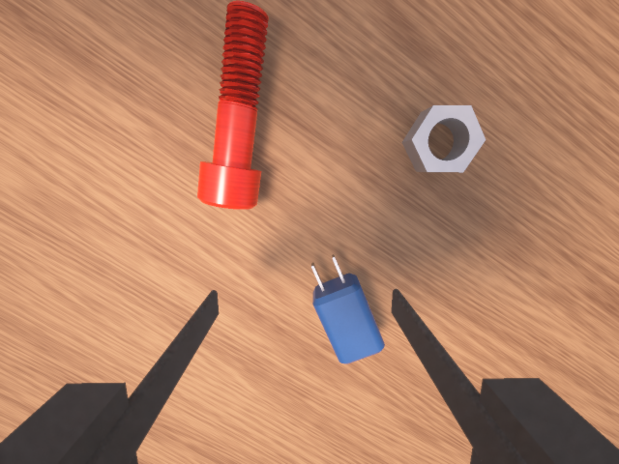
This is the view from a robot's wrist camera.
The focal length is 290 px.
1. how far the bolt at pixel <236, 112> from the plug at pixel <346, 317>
~11.9 cm
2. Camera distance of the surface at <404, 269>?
~17.7 cm
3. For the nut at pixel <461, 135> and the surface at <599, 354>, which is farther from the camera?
the surface at <599, 354>
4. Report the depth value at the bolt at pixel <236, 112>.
~13.6 cm
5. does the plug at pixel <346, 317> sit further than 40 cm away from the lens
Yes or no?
no
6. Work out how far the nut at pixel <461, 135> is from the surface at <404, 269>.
~8.1 cm
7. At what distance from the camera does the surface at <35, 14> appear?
~15.0 cm
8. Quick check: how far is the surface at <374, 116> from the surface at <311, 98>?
~3.6 cm
